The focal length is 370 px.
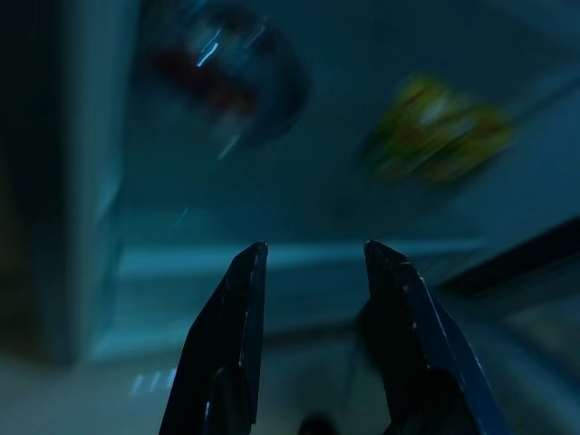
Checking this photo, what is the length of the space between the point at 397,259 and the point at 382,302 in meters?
0.011

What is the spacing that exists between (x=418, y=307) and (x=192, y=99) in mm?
316

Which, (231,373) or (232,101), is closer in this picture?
(231,373)

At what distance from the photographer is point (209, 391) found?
6.3cm

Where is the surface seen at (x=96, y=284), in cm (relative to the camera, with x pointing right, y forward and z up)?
(-15.3, 28.7, -5.3)

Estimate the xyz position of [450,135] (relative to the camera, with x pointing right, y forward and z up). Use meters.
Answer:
(0.181, 0.422, 0.093)

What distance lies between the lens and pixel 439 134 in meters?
0.413

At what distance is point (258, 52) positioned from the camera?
380 millimetres

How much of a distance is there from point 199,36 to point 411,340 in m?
0.350

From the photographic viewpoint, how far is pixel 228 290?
8.3 centimetres

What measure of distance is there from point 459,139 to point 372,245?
389 mm

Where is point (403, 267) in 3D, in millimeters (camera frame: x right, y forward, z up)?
(27, 89, -12)

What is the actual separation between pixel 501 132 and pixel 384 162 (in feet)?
0.542

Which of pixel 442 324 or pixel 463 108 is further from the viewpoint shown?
pixel 463 108

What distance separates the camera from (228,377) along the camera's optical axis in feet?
0.222

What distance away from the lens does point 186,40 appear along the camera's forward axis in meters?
0.333

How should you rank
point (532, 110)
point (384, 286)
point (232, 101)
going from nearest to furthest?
point (384, 286) → point (232, 101) → point (532, 110)

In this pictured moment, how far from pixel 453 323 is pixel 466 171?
1.628 feet

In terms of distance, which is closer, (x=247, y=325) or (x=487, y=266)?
(x=247, y=325)

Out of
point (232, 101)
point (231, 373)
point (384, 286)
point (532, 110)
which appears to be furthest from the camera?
point (532, 110)

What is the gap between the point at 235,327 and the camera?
0.243 feet

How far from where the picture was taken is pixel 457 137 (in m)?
0.432

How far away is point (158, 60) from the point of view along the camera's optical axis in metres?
0.318
